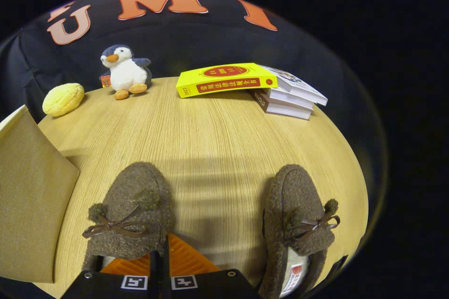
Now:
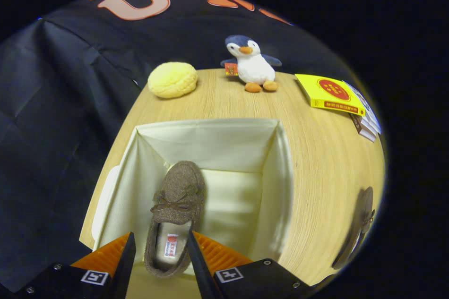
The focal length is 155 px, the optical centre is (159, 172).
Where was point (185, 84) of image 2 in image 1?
[65, 102]
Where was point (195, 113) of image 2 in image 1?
[64, 126]
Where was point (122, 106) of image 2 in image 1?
hidden
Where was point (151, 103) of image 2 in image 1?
[46, 122]
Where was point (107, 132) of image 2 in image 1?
hidden
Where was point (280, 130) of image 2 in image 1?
moved
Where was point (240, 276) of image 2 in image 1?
on the gripper
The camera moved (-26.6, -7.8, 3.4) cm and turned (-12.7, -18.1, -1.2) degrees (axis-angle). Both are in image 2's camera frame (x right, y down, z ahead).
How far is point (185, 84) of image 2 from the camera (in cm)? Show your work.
Match in image 1: (65, 102)
Lens distortion: too large to triangulate
Depth by eye ≈ 38.5 cm
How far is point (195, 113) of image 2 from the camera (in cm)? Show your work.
Match in image 1: (64, 126)
Lens distortion: too large to triangulate
Depth by eye ≈ 40.2 cm
